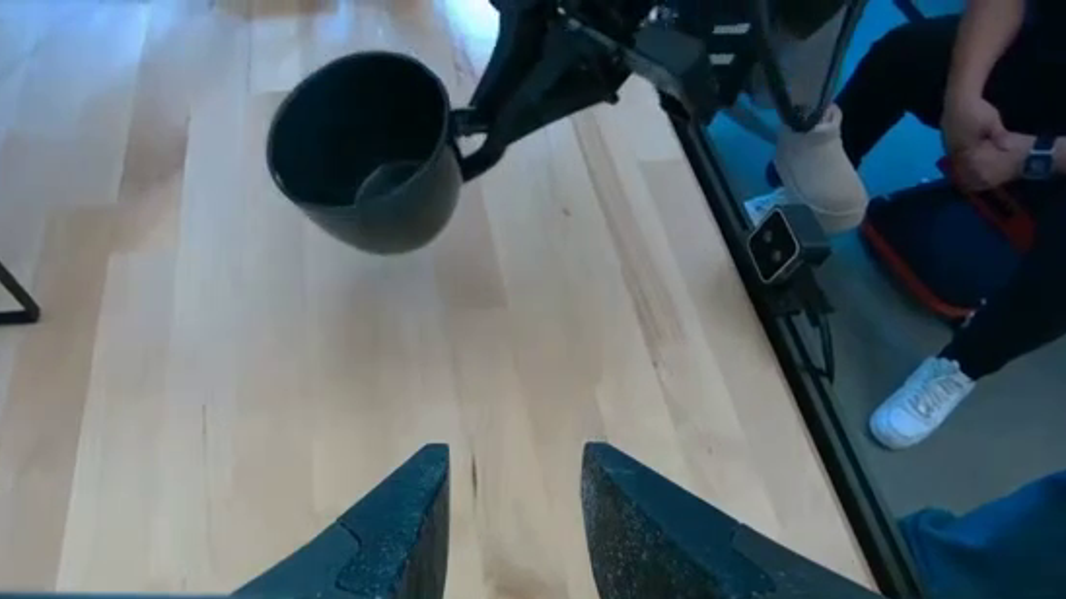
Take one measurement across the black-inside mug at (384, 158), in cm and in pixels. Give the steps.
True size ≈ 11.9 cm
Opposite edges: (305, 79), (447, 221)
Size in the image = √((447 - 305)² + (221 - 79)²) = 201 px
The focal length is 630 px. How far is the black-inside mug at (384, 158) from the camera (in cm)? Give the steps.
Distance from the camera = focal length · true size / size in the image = 630 · 11.9 / 201 = 37.3 cm
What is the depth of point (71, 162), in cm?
50.0
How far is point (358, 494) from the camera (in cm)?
38.0
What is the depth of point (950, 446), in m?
1.234
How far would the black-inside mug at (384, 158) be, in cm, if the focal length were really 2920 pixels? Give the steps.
Distance from the camera = focal length · true size / size in the image = 2920 · 11.9 / 201 = 172.9 cm
